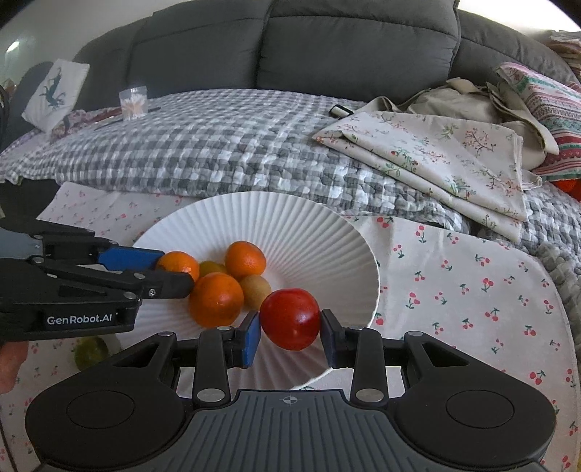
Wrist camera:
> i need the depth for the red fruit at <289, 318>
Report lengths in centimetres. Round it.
13
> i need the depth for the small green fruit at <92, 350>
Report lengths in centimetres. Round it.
16
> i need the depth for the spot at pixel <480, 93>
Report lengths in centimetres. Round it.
43
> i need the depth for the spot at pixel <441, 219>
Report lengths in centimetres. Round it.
26
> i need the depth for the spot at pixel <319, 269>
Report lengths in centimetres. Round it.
23
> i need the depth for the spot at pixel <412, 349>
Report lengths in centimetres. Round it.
8
